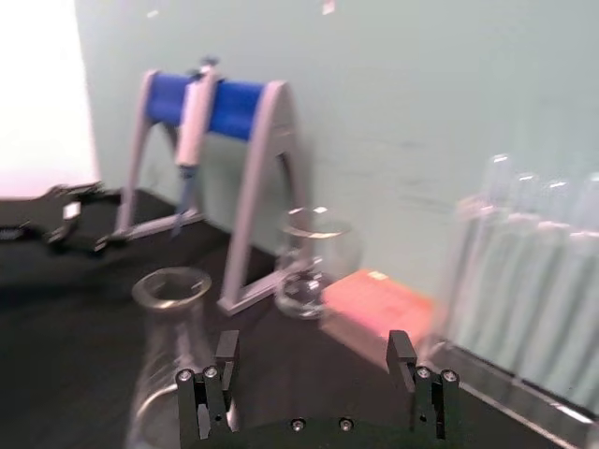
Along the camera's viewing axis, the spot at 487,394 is 36.6 centimetres out.
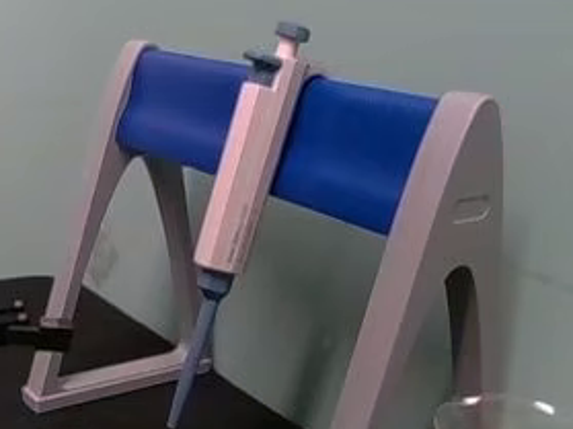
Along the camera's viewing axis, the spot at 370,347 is 38.3 centimetres out.
